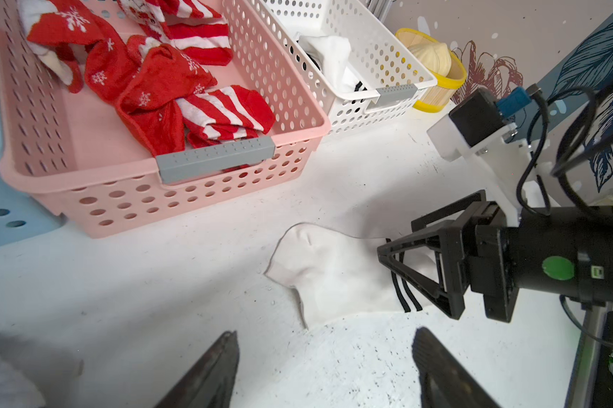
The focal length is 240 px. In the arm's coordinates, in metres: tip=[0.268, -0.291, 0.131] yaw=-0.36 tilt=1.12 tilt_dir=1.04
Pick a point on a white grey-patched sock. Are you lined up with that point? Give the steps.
White grey-patched sock: pixel (325, 263)
Where the gripper would land if lowered vertically: (271, 363)
Offset right in the picture ≈ 0.043 m
Offset up in the picture ≈ 0.079 m
Picture right, in the arm's axes = (cos(yaw), sin(yaw)) = (cos(-0.36), sin(-0.36)) = (0.936, -0.352)
Picture up, in the arm's axes = (-sin(yaw), cos(yaw)) = (0.352, 0.936)
Move = offset right · picture right + offset up · picture up = 0.043 · (0.936, -0.352) + 0.079 · (0.352, 0.936) = (0.068, 0.059) m
Target = tip + move = (0.268, -0.291) + (0.068, 0.059) = (0.336, -0.232) m
Distance to move = √(0.068² + 0.059²) = 0.090 m
Lined up (within 0.02 m)? 0.090 ≥ 0.02, so no
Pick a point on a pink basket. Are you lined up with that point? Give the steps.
Pink basket: pixel (75, 159)
Where the gripper would land if lowered vertically: (271, 363)
Offset right in the picture ≈ -0.191 m
Offset up in the picture ≈ 0.139 m
Picture right, in the arm's axes = (cos(yaw), sin(yaw)) = (cos(-0.36), sin(-0.36)) = (0.936, -0.352)
Picture up, in the arm's axes = (-sin(yaw), cos(yaw)) = (0.352, 0.936)
Move = offset right · picture right + offset up · picture up = -0.191 · (0.936, -0.352) + 0.139 · (0.352, 0.936) = (-0.130, 0.197) m
Target = tip + move = (0.268, -0.291) + (-0.130, 0.197) = (0.138, -0.094) m
Distance to move = √((-0.130)² + 0.197²) = 0.236 m
Lined up (within 0.02 m)? 0.236 ≥ 0.02, so no
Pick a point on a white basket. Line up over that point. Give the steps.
White basket: pixel (382, 68)
Where the gripper would land if lowered vertically: (271, 363)
Offset right in the picture ≈ 0.138 m
Offset up in the picture ≈ 0.414 m
Picture right, in the arm's axes = (cos(yaw), sin(yaw)) = (cos(-0.36), sin(-0.36)) = (0.936, -0.352)
Picture up, in the arm's axes = (-sin(yaw), cos(yaw)) = (0.352, 0.936)
Move = offset right · picture right + offset up · picture up = 0.138 · (0.936, -0.352) + 0.414 · (0.352, 0.936) = (0.275, 0.339) m
Target = tip + move = (0.268, -0.291) + (0.275, 0.339) = (0.543, 0.048) m
Distance to move = √(0.275² + 0.339²) = 0.437 m
Lined up before moving (within 0.02 m)? 0.437 ≥ 0.02, so no
